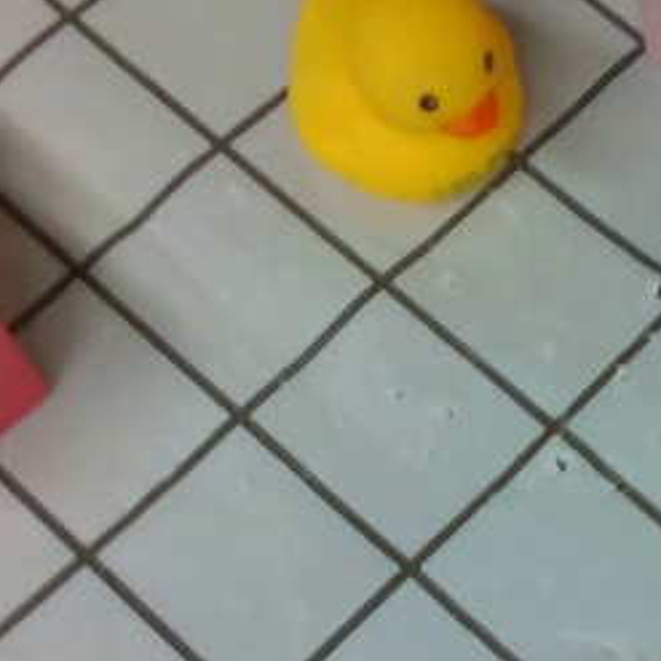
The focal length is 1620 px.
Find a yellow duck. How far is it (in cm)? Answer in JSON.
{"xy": [405, 78], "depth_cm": 30.2}
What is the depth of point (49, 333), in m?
0.33
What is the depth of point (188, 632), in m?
0.30
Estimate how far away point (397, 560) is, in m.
0.31
